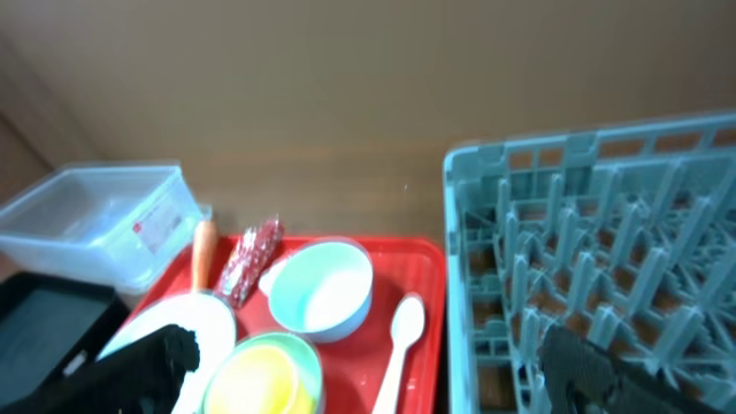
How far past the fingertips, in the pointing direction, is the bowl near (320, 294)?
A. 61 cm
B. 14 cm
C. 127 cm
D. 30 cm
D
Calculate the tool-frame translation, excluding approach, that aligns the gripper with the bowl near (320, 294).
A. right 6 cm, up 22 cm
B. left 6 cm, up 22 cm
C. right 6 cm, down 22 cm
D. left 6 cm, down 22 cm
D
